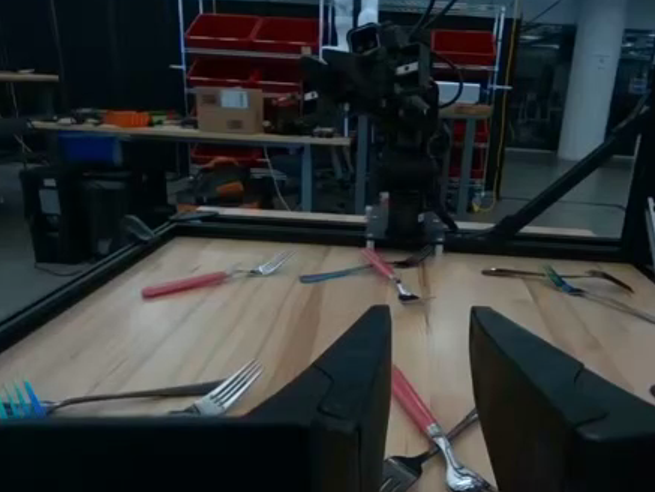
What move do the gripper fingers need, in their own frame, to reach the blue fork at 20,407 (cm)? 29.5 cm to the left, then 18.0 cm down, then 20.1 cm forward.
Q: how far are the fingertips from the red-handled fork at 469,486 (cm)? Approximately 25.0 cm.
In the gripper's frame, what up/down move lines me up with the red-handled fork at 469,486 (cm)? 19.8 cm down.
